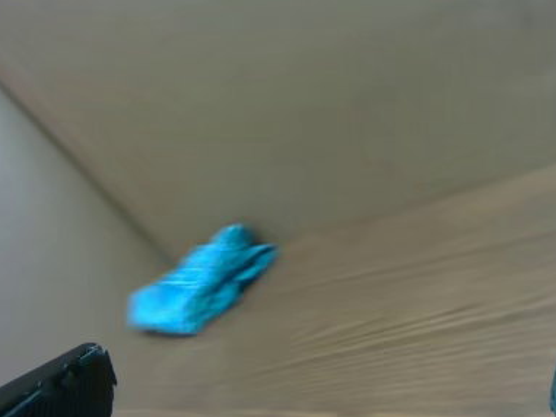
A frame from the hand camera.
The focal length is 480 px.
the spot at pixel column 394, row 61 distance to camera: 23.4 inches
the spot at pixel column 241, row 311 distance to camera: 29.4 inches
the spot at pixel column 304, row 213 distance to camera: 32.7 inches
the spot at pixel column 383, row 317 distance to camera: 19.7 inches
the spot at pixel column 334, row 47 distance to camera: 24.7 inches
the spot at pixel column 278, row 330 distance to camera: 24.3 inches
